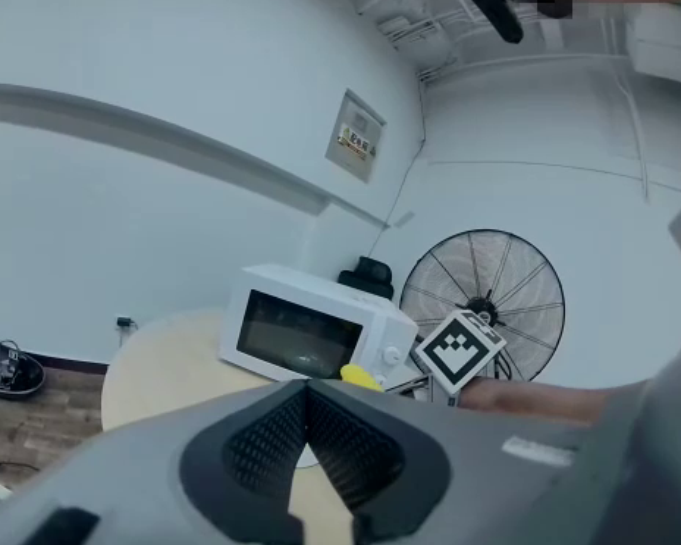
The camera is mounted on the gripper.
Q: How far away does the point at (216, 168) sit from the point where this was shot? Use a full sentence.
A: Measured from the camera, the point at (216, 168) is 1042 mm away.
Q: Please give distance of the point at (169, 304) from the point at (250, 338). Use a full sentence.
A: The distance from the point at (169, 304) to the point at (250, 338) is 941 mm.
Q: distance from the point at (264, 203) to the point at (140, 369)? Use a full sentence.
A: The distance from the point at (264, 203) to the point at (140, 369) is 1165 mm.
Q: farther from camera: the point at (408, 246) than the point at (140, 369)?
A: Yes.
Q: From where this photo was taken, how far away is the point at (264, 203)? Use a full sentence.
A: The point at (264, 203) sits 1293 mm from the camera.
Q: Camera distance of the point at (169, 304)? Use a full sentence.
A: The camera sees the point at (169, 304) at a depth of 1035 mm.
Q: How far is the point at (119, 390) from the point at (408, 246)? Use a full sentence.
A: The distance separating the point at (119, 390) and the point at (408, 246) is roughly 1950 mm.
